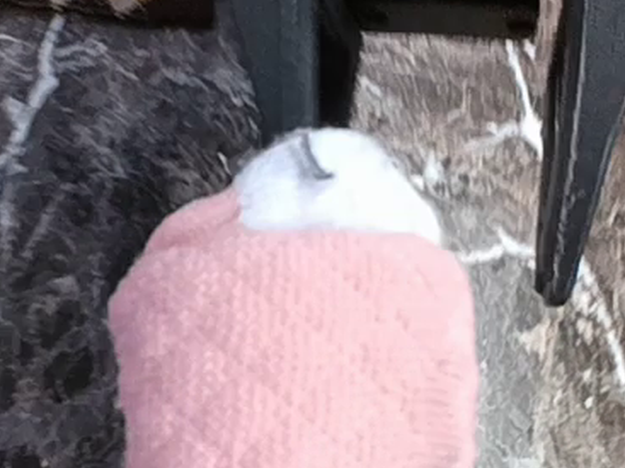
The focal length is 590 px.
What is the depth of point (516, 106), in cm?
26.3
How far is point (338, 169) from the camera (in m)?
0.077
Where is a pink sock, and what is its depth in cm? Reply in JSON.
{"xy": [295, 434], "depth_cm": 6.0}
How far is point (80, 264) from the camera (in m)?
0.186
